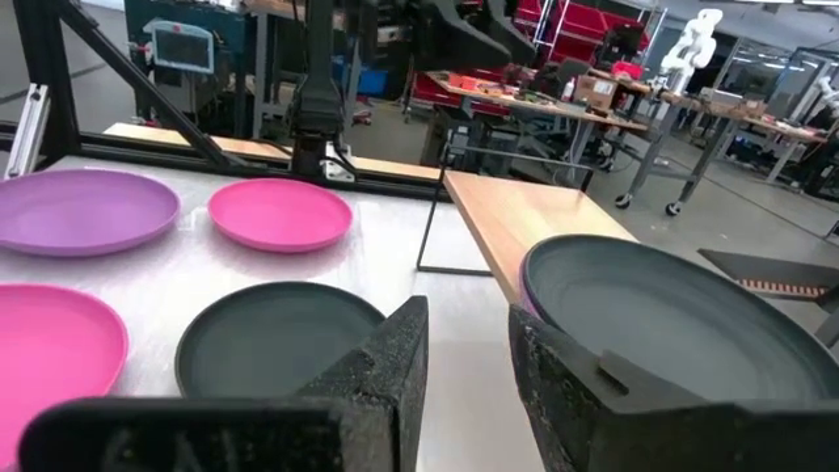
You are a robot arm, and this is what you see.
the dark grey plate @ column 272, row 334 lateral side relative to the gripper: left
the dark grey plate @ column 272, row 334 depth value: 40.8 cm
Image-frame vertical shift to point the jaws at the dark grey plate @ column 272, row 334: down
